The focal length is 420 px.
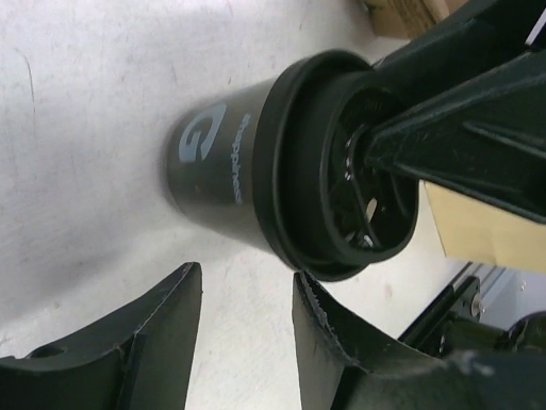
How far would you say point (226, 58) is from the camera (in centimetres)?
23.5

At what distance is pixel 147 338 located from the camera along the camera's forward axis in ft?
0.27

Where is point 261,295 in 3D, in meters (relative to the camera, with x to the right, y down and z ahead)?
(-0.008, 0.058, 0.267)

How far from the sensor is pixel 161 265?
215mm

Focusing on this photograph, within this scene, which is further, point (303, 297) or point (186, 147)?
point (186, 147)

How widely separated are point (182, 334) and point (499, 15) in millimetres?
181

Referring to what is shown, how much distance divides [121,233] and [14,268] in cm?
4.8

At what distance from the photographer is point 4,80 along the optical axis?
0.16 metres

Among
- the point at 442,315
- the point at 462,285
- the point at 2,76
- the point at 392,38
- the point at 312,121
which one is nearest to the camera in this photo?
the point at 312,121

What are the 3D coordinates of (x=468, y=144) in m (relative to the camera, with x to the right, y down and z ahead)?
(0.071, -0.022, 0.154)

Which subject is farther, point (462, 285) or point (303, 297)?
point (462, 285)

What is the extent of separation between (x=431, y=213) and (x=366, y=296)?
131mm

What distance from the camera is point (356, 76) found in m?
0.15

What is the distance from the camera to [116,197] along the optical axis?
196 mm

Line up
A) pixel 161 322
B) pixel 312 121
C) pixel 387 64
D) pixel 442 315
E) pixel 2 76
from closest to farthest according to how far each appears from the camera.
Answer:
pixel 161 322
pixel 312 121
pixel 2 76
pixel 387 64
pixel 442 315

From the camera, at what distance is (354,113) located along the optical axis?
0.485 feet

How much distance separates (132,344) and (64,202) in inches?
4.88

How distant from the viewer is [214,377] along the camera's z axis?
24.6cm

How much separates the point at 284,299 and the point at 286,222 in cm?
15.6

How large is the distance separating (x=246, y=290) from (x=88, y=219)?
0.11 meters

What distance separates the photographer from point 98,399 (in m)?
0.06

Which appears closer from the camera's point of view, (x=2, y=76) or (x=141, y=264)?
(x=2, y=76)

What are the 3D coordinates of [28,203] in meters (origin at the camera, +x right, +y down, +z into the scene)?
(-0.102, 0.000, 0.170)
